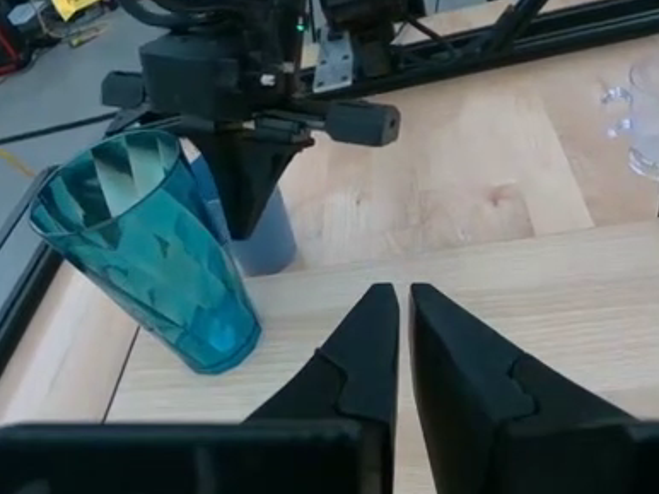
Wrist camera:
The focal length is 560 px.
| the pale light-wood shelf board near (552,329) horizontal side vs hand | Right |
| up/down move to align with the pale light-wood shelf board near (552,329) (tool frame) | Down by 13 centimeters |
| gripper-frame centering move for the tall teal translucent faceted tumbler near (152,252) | Left by 12 centimeters, then down by 6 centimeters |
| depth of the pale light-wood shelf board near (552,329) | 34 centimeters |
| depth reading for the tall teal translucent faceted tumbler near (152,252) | 30 centimeters |
